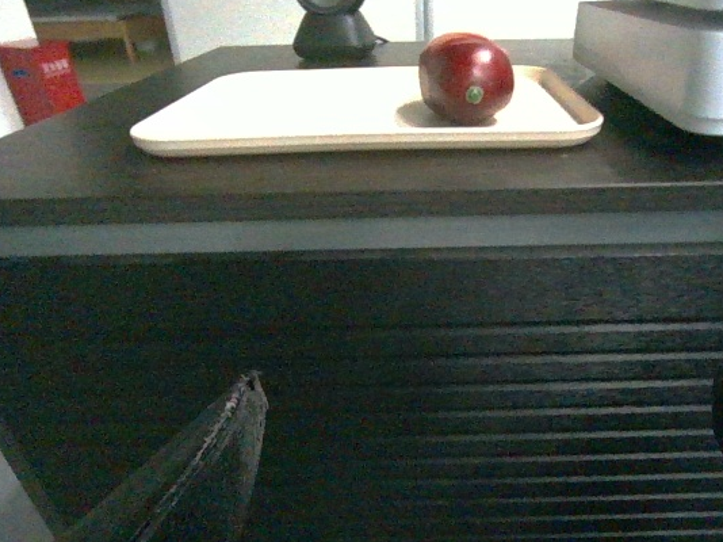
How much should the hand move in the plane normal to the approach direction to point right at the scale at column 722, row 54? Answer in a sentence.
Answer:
The in-plane displacement from the gripper axis to the scale at column 722, row 54 amounts to 14.1 cm to the right and 2.7 cm up.
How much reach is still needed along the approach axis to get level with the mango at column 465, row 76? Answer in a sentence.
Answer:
The forward offset of the mango at column 465, row 76 from the gripper's fingertips along the gripper's axis is 28.8 cm.
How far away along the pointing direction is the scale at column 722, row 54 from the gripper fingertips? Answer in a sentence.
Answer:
The approach-axis offset between the TCP and the scale at column 722, row 54 is 22.5 cm.
